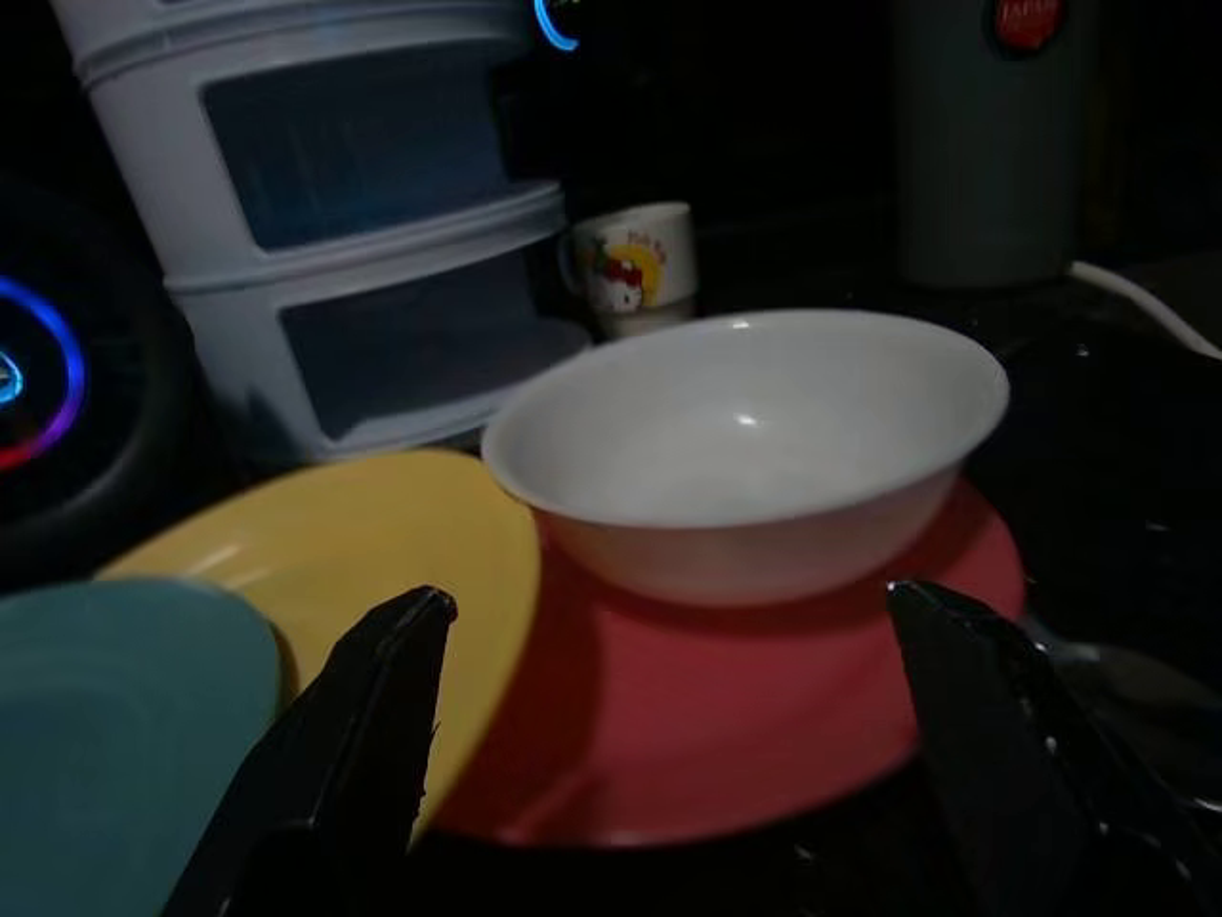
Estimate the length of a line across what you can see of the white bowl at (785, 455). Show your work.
Actual size ≈ 12.8 cm
Opposite edges: (499, 483), (990, 436)
Apparent size = √((990 - 499)² + (483 - 436)²) = 493 px
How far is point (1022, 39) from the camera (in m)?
0.443
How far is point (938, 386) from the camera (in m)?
0.242
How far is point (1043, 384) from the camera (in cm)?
36.6
